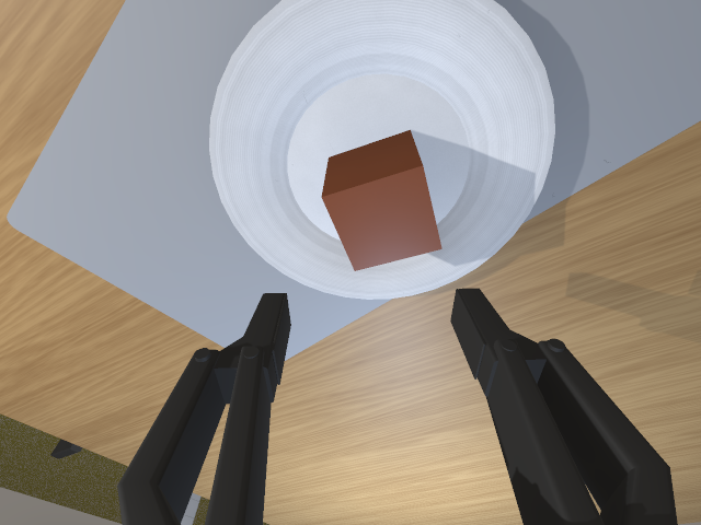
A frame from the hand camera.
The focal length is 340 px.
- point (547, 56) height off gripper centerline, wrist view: up by 0.090 metres
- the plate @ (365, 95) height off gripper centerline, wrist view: up by 0.072 metres
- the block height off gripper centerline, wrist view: up by 0.029 metres
